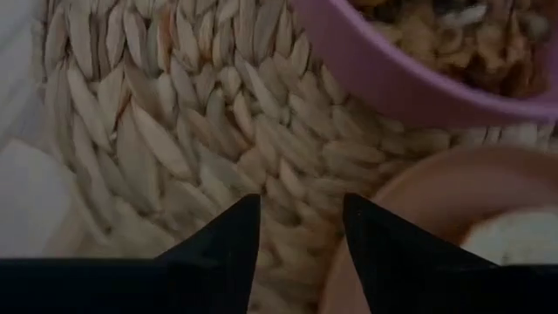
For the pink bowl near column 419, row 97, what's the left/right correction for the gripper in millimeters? Right 35 millimetres
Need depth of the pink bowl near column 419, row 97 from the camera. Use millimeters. 92 millimetres
